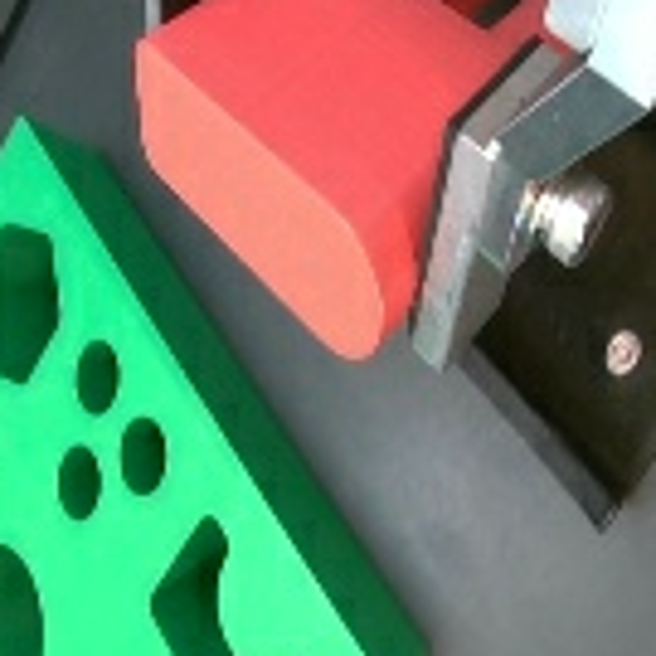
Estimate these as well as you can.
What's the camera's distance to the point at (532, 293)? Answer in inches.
The camera is 10.6in from the point at (532, 293).
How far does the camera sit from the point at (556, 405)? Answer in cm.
26.4cm from the camera.
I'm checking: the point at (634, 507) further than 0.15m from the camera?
yes
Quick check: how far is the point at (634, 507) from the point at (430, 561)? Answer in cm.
7.1cm
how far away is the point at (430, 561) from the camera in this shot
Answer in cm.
The point at (430, 561) sits about 28.4cm away.
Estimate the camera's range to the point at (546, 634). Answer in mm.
267mm.
